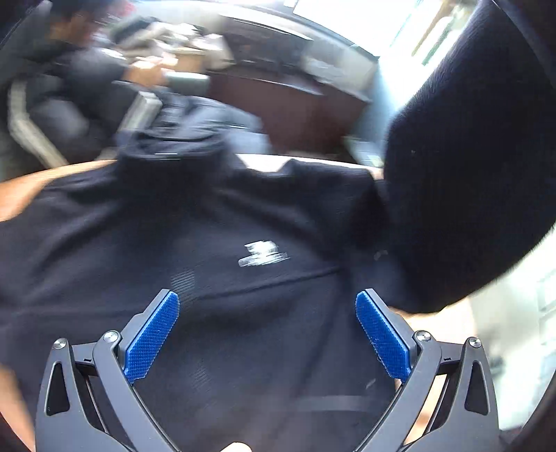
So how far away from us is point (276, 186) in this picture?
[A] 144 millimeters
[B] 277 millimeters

[B]

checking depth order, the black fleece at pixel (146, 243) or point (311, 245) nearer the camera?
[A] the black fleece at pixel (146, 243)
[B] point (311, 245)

[A]

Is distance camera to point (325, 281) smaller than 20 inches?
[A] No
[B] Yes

[B]

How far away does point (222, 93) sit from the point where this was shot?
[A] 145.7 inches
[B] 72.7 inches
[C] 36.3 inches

[C]

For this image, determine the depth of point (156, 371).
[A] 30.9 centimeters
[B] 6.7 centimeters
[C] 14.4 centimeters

[C]

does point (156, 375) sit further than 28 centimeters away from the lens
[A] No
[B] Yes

[A]

